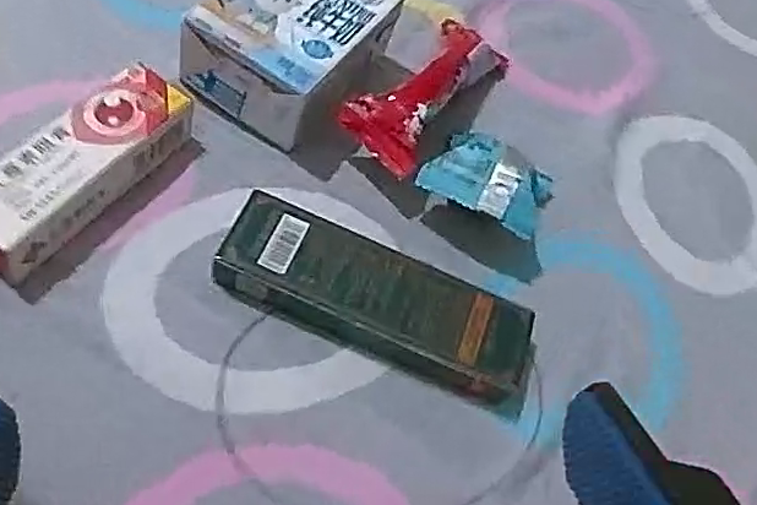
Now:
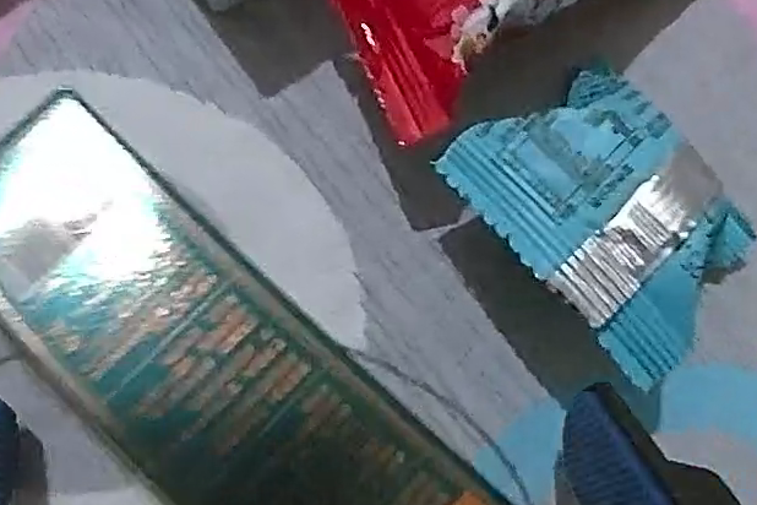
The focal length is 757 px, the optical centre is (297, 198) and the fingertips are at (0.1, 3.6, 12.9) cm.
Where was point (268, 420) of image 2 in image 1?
[397, 287]
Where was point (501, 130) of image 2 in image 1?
[435, 163]
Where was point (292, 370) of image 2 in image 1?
[397, 268]
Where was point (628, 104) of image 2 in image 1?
[481, 138]
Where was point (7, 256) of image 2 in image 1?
[268, 258]
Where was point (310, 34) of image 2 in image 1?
[330, 151]
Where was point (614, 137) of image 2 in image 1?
[481, 151]
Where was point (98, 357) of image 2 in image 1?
[324, 284]
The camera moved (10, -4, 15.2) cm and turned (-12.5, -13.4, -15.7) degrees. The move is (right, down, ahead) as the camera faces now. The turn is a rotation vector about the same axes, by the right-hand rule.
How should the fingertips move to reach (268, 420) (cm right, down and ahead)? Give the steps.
Match in image 1: (397, 287)
Lens distortion: small
Corrected for the turn = (397, 287) rotated by (12.5, 13.4, 15.7) degrees = (577, 173)
Shift in x = 577 - 268 = 309 px
Pixels from centre = 577 - 297 = 280 px
Depth = (focal length * move right - pixels from centre * move ahead) / shift = (757 * 10 - 280 * 15.2) / 309 = (7570 - 4256) / 309 = 3314 / 309 = 10.7 cm
Right of the camera = (x - centre x) * depth / focal length = (268 - 297) * 10.7 / 757 = -0.4 cm
Down from the camera = (y - centre y) * depth / focal length = (420 - 198) * 10.7 / 757 = 3.1 cm
Offset = (right, down, depth) - fingertips = (-0.4, 3.1, 10.7) - (0.1, 3.6, 12.9) = (-0.5, -0.5, -2.2) cm
Between the fingers? yes
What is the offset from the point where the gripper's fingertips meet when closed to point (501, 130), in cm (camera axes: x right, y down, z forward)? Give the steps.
Match in image 1: (435, 163)
Lens distortion: small
Corrected for the turn = (435, 163) rotated by (12.5, 13.4, 15.7) degrees = (665, 55)
Shift in x = 665 - 501 = 164 px
Pixels from centre = 665 - 297 = 368 px
Depth = (focal length * move right - pixels from centre * move ahead) / shift = (757 * 10 - 368 * 15.2) / 164 = (7570 - 5593.6) / 164 = 1976.4 / 164 = 12.1 cm
Right of the camera = (x - centre x) * depth / focal length = (501 - 297) * 12.1 / 757 = 3.3 cm
Down from the camera = (y - centre y) * depth / focal length = (130 - 198) * 12.1 / 757 = -1.1 cm
Offset = (right, down, depth) - fingertips = (3.3, -1.1, 12.1) - (0.1, 3.6, 12.9) = (3.2, -4.7, -0.8) cm
Between the fingers? no
